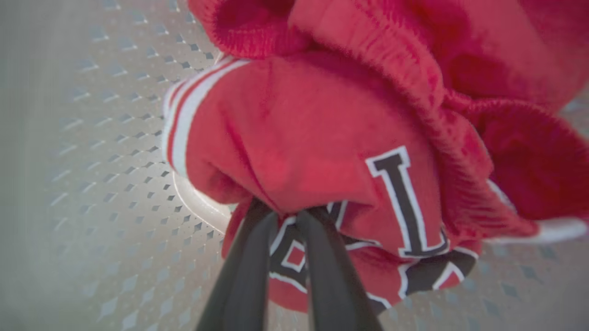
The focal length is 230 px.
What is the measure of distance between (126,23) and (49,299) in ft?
0.443

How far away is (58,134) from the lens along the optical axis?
104 mm

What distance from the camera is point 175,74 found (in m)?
0.162

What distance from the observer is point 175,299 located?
133 mm

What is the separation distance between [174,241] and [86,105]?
104 mm

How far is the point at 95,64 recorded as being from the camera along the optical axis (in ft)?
0.344

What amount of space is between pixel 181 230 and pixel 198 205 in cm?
2.9

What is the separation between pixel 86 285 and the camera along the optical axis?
107mm

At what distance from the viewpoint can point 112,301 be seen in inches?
4.38

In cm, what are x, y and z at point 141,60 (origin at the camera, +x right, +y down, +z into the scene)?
(-9.0, -5.8, 13.0)

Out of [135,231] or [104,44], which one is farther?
[135,231]

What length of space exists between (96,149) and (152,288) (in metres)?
0.089

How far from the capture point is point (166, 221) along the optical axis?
0.169 m

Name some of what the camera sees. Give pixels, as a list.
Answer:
- red jersey [298,151]

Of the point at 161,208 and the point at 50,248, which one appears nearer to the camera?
the point at 50,248

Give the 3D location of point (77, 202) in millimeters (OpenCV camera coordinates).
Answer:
(-121, 25, 121)

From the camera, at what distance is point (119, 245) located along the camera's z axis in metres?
0.132

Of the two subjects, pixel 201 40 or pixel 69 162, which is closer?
pixel 69 162
